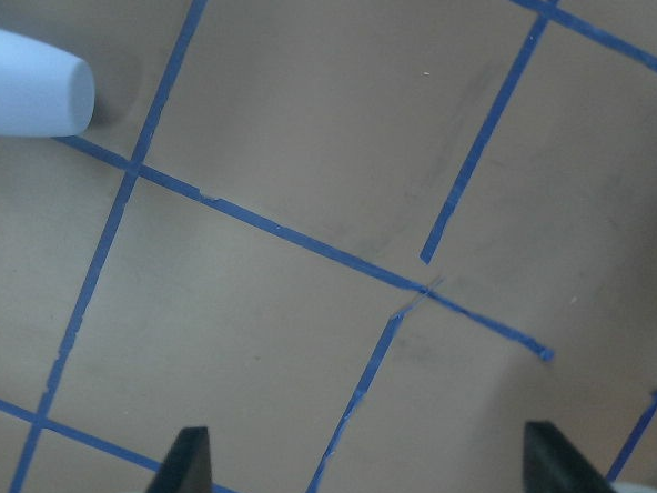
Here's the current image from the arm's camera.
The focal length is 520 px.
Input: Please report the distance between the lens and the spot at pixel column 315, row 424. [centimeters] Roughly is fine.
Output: Around 45 cm.
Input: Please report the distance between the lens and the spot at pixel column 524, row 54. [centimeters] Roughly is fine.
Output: Around 40 cm.
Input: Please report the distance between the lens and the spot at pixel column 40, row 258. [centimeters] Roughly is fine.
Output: Around 42 cm.
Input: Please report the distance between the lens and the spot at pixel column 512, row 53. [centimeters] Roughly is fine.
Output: Around 40 cm.
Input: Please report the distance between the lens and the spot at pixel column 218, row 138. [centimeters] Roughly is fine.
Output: Around 41 cm.
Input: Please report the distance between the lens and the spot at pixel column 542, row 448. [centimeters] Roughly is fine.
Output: Around 13 cm.
